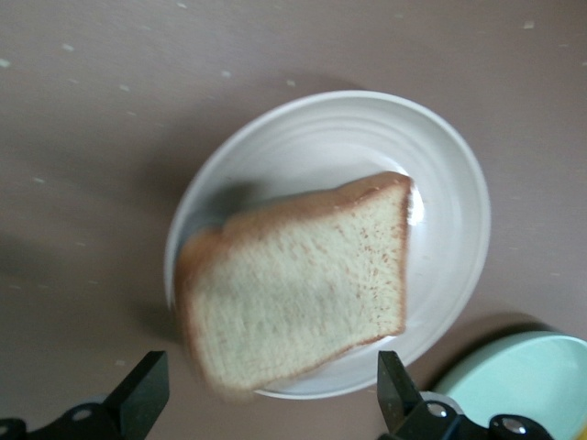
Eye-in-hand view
**Question:** Where does the bread slice lie vertically with respect to the gripper's line of approach, according to the wrist camera? Reply in plain English.
**Answer:** Should be 1 in up.

**Question:** Estimate how much forward motion is left before the fingertips come level with the bread slice. Reply in plain English.
**Answer:** Roughly 1 in ahead of the tips.

